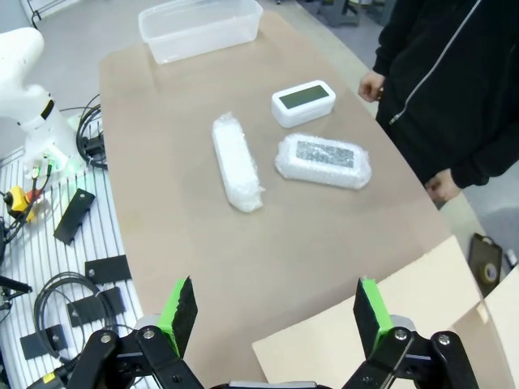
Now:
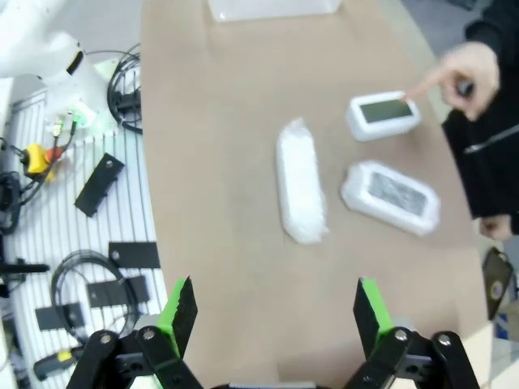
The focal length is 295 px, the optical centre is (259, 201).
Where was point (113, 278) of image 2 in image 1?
[91, 293]
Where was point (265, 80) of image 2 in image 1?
[201, 99]
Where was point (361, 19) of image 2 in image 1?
[277, 41]
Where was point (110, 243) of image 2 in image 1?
[86, 262]
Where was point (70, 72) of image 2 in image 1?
[44, 117]
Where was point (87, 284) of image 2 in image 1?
[68, 304]
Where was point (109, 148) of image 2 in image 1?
[81, 185]
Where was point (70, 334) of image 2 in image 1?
[54, 356]
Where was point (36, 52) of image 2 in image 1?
[17, 96]
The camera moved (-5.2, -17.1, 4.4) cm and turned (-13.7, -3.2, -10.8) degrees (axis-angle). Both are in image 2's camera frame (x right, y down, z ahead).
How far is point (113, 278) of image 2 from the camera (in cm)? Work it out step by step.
In image 1: (91, 293)
Lens distortion: too large to triangulate
Depth ≈ 58.5 cm
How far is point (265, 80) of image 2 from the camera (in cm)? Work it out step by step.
In image 1: (201, 99)
Lens distortion: too large to triangulate
Depth ≈ 54.0 cm
